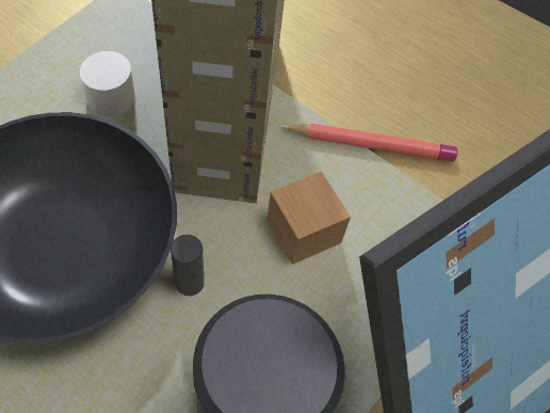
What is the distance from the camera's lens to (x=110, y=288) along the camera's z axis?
422 millimetres

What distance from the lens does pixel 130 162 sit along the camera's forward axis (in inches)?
17.70

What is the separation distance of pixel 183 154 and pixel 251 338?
16.4 cm

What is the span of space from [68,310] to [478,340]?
24.2 centimetres

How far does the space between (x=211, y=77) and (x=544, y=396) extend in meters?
0.25

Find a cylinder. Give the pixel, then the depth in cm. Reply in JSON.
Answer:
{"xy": [108, 83], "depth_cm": 47.3}

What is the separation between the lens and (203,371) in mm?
287

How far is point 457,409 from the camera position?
0.33 meters

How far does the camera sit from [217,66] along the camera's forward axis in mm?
349

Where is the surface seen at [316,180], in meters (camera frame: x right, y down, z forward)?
(0.026, -0.017, 0.439)

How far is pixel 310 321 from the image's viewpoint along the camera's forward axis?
30.2 cm

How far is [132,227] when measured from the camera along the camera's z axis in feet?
1.46

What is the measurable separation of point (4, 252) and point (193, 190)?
0.13m

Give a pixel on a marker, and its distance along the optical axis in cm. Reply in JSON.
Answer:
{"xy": [376, 141], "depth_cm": 49.1}

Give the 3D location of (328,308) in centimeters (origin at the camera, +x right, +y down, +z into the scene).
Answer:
(3.4, 6.5, 43.6)

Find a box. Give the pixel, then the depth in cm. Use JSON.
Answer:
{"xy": [217, 46], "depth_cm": 33.6}

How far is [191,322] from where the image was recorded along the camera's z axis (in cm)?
42.4
